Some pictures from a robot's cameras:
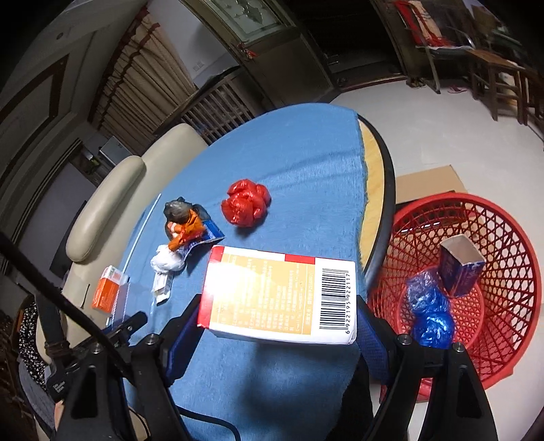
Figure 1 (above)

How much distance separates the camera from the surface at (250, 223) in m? 0.271 meters
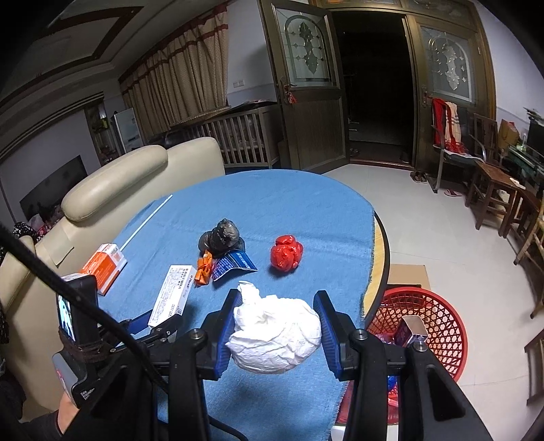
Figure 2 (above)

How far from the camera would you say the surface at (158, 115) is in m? 2.950 meters
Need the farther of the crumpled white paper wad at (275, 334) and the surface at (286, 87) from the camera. the surface at (286, 87)
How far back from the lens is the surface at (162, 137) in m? 3.182 meters
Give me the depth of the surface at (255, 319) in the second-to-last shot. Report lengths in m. 0.087 meters
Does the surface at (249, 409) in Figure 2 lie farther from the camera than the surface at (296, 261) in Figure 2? no
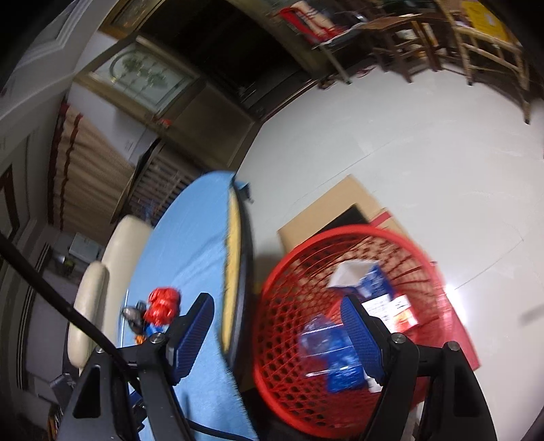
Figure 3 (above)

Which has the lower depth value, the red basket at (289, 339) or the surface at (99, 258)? the red basket at (289, 339)
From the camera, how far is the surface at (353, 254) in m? 0.264 meters
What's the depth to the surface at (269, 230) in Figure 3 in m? 1.313 meters
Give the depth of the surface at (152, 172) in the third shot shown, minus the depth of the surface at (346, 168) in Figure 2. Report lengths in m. -0.456 meters
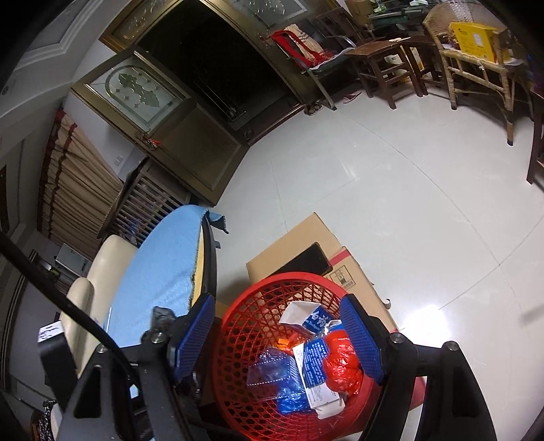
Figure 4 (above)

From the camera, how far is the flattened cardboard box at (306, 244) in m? 0.465 meters
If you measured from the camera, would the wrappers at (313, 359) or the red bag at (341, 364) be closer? the red bag
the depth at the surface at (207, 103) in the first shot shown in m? 1.799 meters
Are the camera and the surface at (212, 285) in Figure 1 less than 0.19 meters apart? yes
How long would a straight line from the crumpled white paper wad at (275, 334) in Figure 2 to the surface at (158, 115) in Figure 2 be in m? 4.306 meters
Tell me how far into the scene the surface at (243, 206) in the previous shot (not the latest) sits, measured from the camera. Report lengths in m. 0.338 meters
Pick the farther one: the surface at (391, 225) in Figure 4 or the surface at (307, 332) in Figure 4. the surface at (391, 225) in Figure 4
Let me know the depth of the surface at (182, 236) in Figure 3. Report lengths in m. 0.477 meters
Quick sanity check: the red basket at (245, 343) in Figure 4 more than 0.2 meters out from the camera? yes
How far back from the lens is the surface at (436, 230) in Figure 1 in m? 0.231 meters
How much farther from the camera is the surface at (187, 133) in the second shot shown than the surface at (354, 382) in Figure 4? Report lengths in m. 2.142 meters
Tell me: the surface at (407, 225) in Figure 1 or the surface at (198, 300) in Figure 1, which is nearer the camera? the surface at (198, 300) in Figure 1
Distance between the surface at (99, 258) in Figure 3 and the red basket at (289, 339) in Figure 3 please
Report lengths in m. 4.942 meters
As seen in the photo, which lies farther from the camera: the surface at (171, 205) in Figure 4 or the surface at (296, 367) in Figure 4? the surface at (171, 205) in Figure 4
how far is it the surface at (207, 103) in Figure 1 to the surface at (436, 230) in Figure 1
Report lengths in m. 2.329 meters
